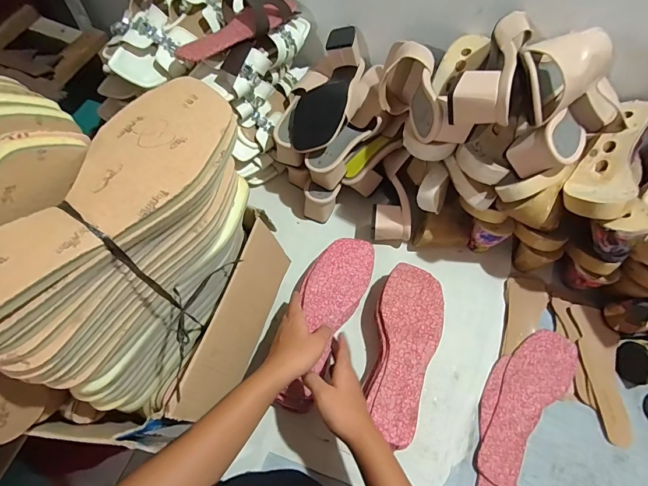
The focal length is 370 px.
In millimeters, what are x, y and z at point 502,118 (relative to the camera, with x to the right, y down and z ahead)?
(193, -134, 397)

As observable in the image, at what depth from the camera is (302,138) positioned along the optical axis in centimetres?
55.9

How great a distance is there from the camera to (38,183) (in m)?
0.238

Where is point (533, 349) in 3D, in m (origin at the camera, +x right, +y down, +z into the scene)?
(0.319, 0.162, 0.561)

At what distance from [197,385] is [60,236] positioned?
223 mm

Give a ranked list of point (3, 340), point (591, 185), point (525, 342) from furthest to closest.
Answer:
point (525, 342) → point (591, 185) → point (3, 340)

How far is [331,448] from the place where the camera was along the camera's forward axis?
0.493 m

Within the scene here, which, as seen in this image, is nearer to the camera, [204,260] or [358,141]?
[204,260]

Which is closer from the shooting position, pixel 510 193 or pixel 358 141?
pixel 510 193

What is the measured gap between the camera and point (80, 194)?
0.242m

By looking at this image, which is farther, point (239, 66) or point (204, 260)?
point (239, 66)

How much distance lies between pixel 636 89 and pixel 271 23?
55.0 cm

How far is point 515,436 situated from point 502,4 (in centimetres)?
60.4

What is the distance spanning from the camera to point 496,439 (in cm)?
50.8

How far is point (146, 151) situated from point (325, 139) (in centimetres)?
33.2

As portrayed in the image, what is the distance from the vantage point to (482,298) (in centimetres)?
60.5

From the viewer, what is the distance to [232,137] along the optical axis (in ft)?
0.964

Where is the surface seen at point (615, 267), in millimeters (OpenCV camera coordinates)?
(416, 35, 525)

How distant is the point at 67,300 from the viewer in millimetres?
232

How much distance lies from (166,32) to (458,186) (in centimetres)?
47.9

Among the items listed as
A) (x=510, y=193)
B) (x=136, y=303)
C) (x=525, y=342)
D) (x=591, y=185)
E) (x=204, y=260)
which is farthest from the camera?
(x=525, y=342)

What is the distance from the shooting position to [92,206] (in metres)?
0.239

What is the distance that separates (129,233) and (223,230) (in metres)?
0.126
